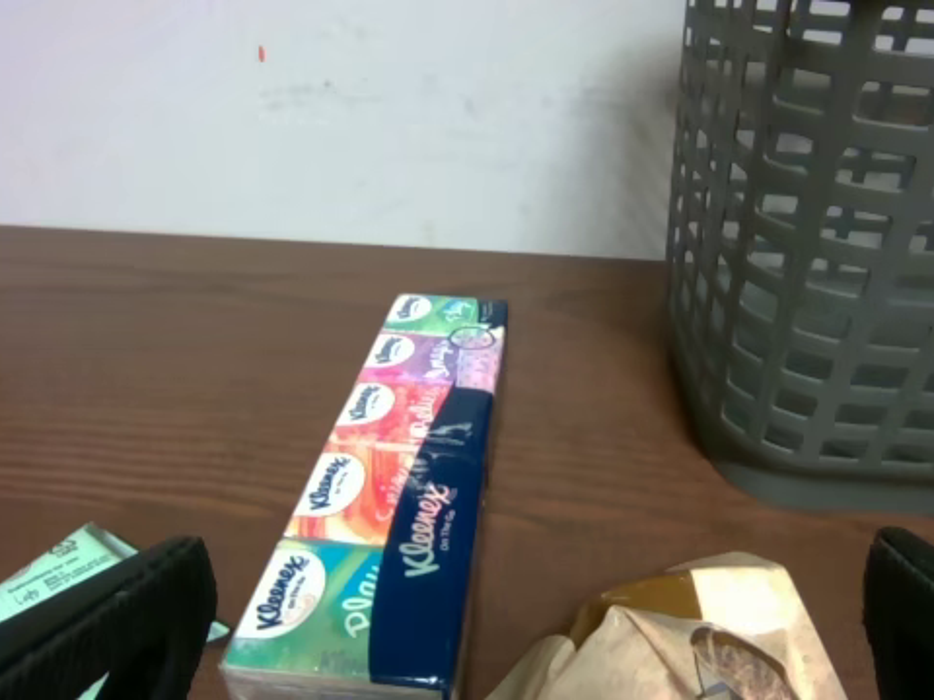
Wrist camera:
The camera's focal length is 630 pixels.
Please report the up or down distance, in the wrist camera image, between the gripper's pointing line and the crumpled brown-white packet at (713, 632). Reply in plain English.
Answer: The TCP, moving up or down in the tool frame to center on the crumpled brown-white packet at (713, 632), needs to go 113 millimetres down.
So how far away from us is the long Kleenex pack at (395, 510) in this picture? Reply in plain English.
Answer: The long Kleenex pack at (395, 510) sits 252 millimetres from the camera.
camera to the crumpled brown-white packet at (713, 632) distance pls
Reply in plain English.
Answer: The camera sees the crumpled brown-white packet at (713, 632) at a depth of 220 millimetres.
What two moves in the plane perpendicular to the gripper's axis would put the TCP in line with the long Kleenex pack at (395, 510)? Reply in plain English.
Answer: The sideways and vertical offset from the gripper's axis to the long Kleenex pack at (395, 510) is 47 millimetres to the left and 96 millimetres down.
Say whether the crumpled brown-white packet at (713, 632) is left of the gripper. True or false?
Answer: False
